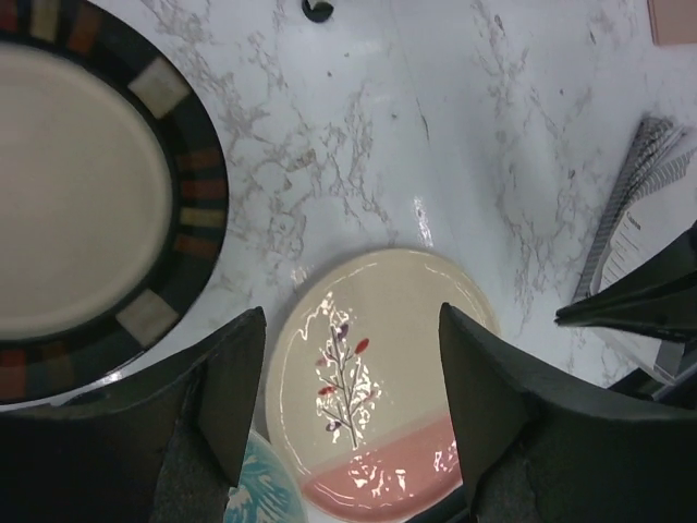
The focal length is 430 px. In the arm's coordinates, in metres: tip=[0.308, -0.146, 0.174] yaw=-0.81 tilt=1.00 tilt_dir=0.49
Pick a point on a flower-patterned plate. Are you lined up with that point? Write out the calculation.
Flower-patterned plate: pixel (267, 496)
Where the gripper would land, going straight down: (262, 303)
Offset right in the picture ≈ 0.002 m
Offset up in the picture ≈ -0.127 m
Picture right, in the arm's axes = (cos(yaw), sin(yaw)) = (cos(-0.81), sin(-0.81)) = (0.689, -0.724)
Picture up, in the arm's axes = (-sin(yaw), cos(yaw)) = (0.724, 0.689)
Move = offset right × picture right + offset up × picture up = 0.002 × (0.689, -0.724) + (-0.127) × (0.724, 0.689) = (-0.091, -0.089) m
Target = tip + move = (0.308, -0.146) + (-0.091, -0.089) = (0.217, -0.235) m
Distance to move = √((-0.091)² + (-0.089)²) = 0.127 m
Lined up (within 0.02 m)? 0.127 ≥ 0.02, so no
